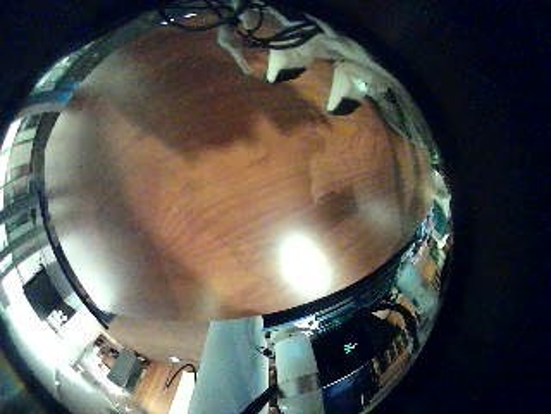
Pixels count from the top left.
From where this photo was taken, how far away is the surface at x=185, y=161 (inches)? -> Approximately 4.2 in.
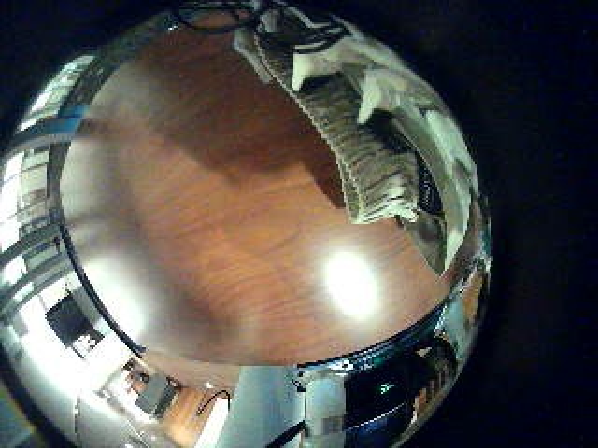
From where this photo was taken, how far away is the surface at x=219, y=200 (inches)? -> Approximately 4.1 in.
